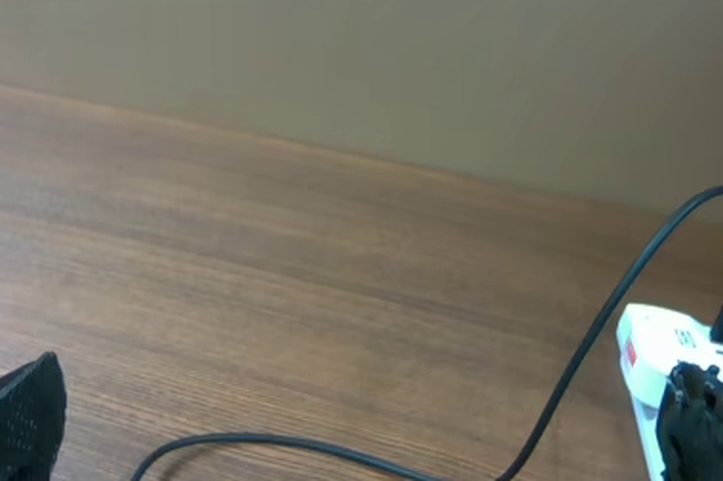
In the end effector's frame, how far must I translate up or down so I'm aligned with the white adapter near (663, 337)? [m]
Down by 0.151 meters
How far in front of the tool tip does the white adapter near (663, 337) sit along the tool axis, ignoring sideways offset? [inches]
7.6 inches
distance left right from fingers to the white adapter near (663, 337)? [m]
Right by 0.161 meters
